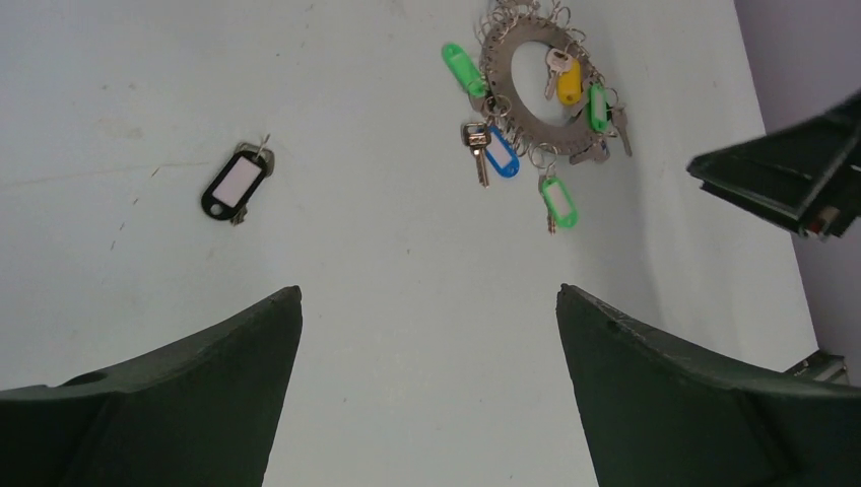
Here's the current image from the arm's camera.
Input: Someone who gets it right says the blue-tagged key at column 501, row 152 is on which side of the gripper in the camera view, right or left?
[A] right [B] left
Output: A
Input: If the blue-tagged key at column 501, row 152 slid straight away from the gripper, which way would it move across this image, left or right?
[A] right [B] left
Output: A
